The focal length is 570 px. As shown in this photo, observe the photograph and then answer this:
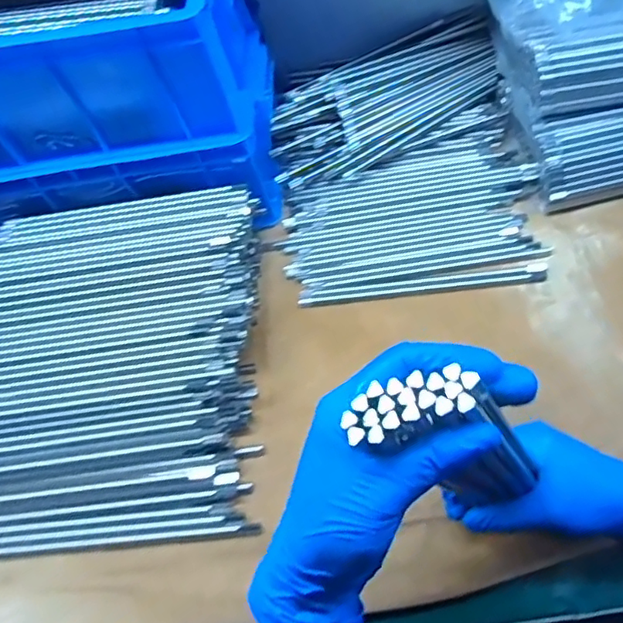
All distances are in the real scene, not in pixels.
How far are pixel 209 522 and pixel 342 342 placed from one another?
17.3 centimetres

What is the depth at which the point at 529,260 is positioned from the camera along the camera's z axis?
1.699 ft

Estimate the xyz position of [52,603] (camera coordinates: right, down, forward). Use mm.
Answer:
(-176, 202, 464)

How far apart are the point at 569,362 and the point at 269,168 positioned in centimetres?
36.3

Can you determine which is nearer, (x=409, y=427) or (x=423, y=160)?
(x=409, y=427)

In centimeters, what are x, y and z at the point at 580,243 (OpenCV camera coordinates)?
(26.1, -6.4, 51.7)

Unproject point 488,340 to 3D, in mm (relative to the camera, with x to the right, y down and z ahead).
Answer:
(155, 26, 486)

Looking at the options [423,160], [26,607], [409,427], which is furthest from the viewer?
[423,160]

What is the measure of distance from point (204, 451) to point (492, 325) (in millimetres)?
259

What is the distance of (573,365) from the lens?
464mm

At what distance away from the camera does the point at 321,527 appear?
26.0 centimetres

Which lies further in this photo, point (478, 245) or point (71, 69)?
point (478, 245)

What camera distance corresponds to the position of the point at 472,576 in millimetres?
407

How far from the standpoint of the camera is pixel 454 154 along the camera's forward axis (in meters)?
0.601

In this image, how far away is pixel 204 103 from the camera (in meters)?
0.501

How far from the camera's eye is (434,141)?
61.0 centimetres

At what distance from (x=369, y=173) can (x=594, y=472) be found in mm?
379

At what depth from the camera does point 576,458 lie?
365 mm

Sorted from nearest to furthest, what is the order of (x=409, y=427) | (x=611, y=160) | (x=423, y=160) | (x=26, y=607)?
(x=409, y=427) < (x=26, y=607) < (x=611, y=160) < (x=423, y=160)

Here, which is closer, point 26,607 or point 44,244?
point 26,607

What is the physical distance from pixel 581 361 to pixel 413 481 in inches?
11.43

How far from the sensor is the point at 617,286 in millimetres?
485

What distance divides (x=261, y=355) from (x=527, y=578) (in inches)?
11.12
